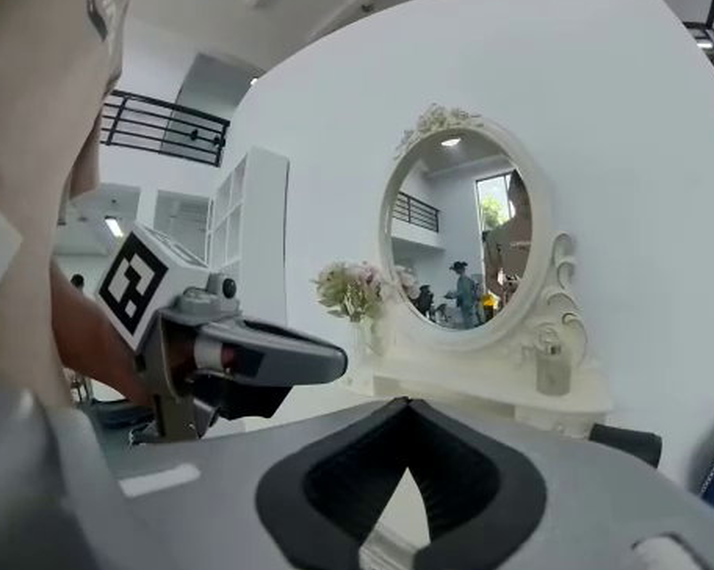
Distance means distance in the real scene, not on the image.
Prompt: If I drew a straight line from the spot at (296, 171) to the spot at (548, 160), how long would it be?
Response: 1.232 m

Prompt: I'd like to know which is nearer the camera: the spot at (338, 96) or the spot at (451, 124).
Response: The spot at (451, 124)

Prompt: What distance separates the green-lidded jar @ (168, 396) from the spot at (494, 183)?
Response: This image doesn't seem to have a green-lidded jar in it.

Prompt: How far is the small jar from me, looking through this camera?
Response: 0.328 m

